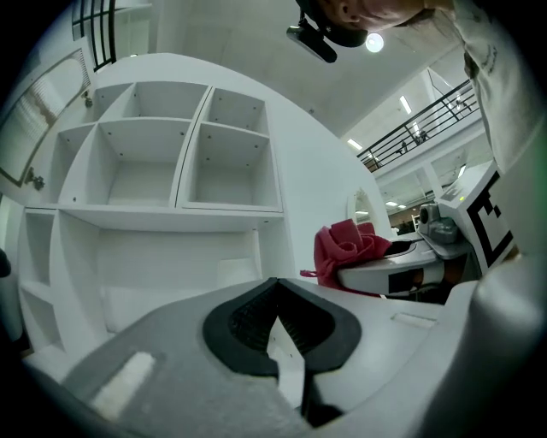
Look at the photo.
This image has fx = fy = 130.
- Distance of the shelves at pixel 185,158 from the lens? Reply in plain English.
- The picture puts the shelves at pixel 185,158 at a depth of 0.285 m.
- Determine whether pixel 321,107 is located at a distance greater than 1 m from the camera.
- Yes
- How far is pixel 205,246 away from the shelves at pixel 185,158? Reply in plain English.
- Pixel 205,246 and the shelves at pixel 185,158 are 0.328 m apart.
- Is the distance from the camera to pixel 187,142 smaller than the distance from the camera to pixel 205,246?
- Yes
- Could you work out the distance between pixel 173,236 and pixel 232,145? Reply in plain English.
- Between pixel 173,236 and pixel 232,145, the distance is 0.419 m.
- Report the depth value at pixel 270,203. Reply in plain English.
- Along the camera's viewing axis, pixel 270,203 is 0.420 m out.
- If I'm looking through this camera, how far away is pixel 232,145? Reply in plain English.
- Pixel 232,145 appears at a camera distance of 0.453 m.
